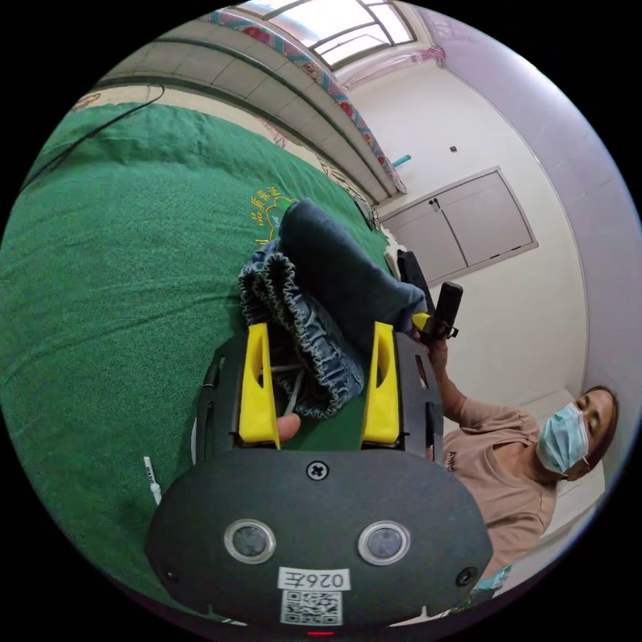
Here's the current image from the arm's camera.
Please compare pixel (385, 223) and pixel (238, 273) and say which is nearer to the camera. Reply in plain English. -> The nearer to the camera, of pixel (385, 223) and pixel (238, 273), is pixel (238, 273).
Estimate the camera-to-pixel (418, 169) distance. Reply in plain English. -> From the viewpoint of this photo, pixel (418, 169) is 1762 mm away.
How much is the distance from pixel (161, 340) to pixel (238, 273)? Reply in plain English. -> From pixel (161, 340) to pixel (238, 273) it is 113 mm.
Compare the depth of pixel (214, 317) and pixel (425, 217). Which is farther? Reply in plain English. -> Of pixel (214, 317) and pixel (425, 217), the more remote from the camera is pixel (425, 217).
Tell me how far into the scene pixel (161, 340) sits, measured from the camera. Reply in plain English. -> In camera coordinates, pixel (161, 340) has a depth of 120 mm.
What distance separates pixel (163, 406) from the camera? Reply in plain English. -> Looking through the camera, pixel (163, 406) is about 107 mm away.
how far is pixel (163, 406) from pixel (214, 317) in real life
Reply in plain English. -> distance from pixel (214, 317) to pixel (163, 406) is roughly 93 mm
